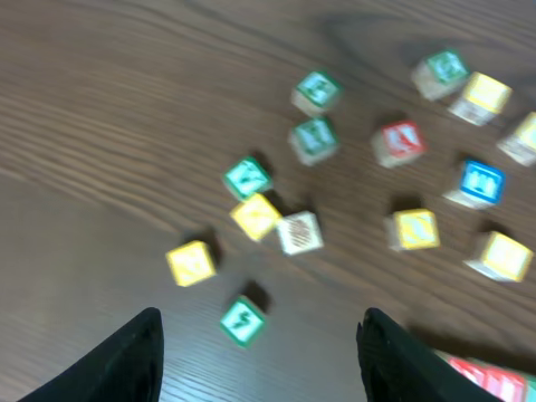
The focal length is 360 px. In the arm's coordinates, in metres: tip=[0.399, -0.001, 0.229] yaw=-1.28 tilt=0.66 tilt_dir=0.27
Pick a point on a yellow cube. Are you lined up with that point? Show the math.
Yellow cube: at (257, 216)
Going straight down, the gripper lands at: (252, 293)
Gap right in the image ~ 0.004 m
Gap up in the image ~ 0.065 m
Image right, in the arm's axes = (cos(yaw), sin(yaw)) = (cos(-1.28), sin(-1.28)) = (0.287, -0.958)
Image up, in the arm's axes = (-sin(yaw), cos(yaw)) = (0.958, 0.287)
Move = gap right * image right + gap up * image up = 0.004 * (0.287, -0.958) + 0.065 * (0.958, 0.287) = (0.063, 0.015) m
Goal = tip + move = (0.399, -0.001) + (0.063, 0.015) = (0.462, 0.014) m
Length of the move = sqrt(0.063**2 + 0.015**2) = 0.065 m
Lined up (within 0.02 m)? 0.065 >= 0.02, so no
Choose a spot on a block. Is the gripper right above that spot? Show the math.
Block: at (480, 104)
Going straight down, the gripper lands at: (252, 293)
Gap right in the image ~ 0.204 m
Gap up in the image ~ 0.168 m
Image right, in the arm's axes = (cos(yaw), sin(yaw)) = (cos(-1.28), sin(-1.28)) = (0.287, -0.958)
Image up, in the arm's axes = (-sin(yaw), cos(yaw)) = (0.958, 0.287)
Move = gap right * image right + gap up * image up = 0.204 * (0.287, -0.958) + 0.168 * (0.958, 0.287) = (0.219, -0.147) m
Goal = tip + move = (0.399, -0.001) + (0.219, -0.147) = (0.618, -0.148) m
Length of the move = sqrt(0.219**2 + (-0.147)**2) = 0.264 m
Lined up (within 0.02 m)? 0.264 >= 0.02, so no
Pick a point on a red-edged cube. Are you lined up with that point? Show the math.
Red-edged cube: at (398, 143)
Going straight down, the gripper lands at: (252, 293)
Gap right in the image ~ 0.127 m
Gap up in the image ~ 0.130 m
Image right, in the arm's axes = (cos(yaw), sin(yaw)) = (cos(-1.28), sin(-1.28)) = (0.287, -0.958)
Image up, in the arm's axes = (-sin(yaw), cos(yaw)) = (0.958, 0.287)
Move = gap right * image right + gap up * image up = 0.127 * (0.287, -0.958) + 0.130 * (0.958, 0.287) = (0.161, -0.084) m
Goal = tip + move = (0.399, -0.001) + (0.161, -0.084) = (0.560, -0.085) m
Length of the move = sqrt(0.161**2 + (-0.084)**2) = 0.182 m
Lined up (within 0.02 m)? 0.182 >= 0.02, so no
